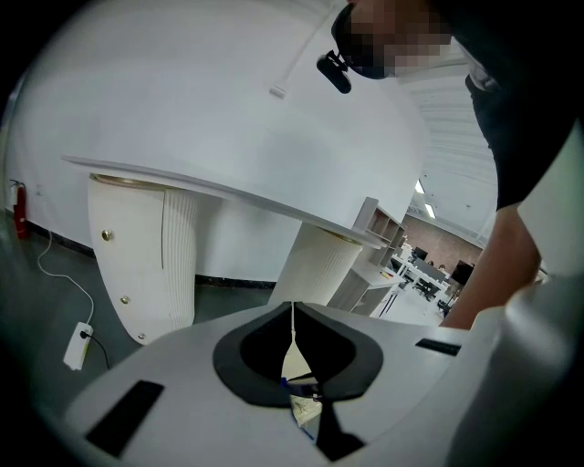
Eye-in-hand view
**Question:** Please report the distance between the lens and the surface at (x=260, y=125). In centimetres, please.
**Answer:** 62.6 cm.

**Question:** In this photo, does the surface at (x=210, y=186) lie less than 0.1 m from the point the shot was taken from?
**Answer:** No.

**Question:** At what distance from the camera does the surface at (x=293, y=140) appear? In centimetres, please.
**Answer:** 72.8 cm.

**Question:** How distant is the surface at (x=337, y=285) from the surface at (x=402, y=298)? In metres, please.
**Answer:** 3.982 m.

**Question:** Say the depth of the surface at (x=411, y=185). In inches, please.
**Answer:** 56.3 in.

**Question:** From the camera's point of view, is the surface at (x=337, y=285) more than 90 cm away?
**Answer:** No.

